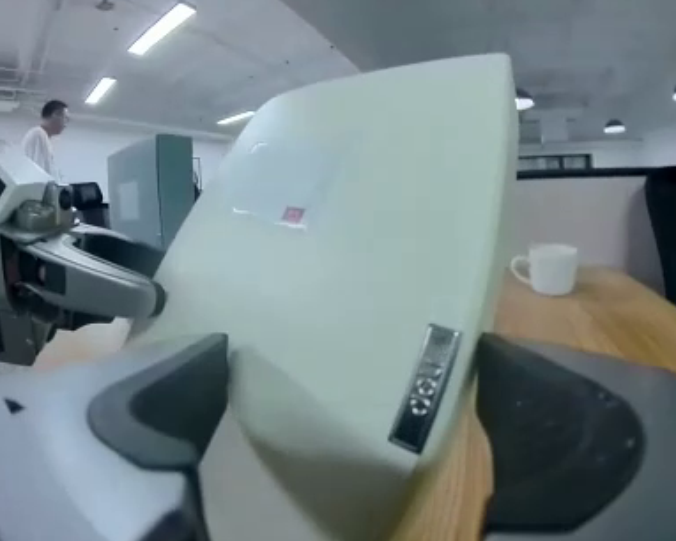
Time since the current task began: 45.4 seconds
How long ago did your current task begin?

45.4 seconds ago

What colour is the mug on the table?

The mug is white.

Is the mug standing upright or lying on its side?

The mug is standing upright.

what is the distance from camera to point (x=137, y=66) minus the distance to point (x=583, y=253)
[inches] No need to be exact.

97

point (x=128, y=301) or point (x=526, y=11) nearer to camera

point (x=128, y=301)

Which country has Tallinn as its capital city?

Tallinn is the capital of Estonia.

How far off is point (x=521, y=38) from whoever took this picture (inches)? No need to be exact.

95

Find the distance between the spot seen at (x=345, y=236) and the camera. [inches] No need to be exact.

4

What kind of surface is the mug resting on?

A wooden tabletop

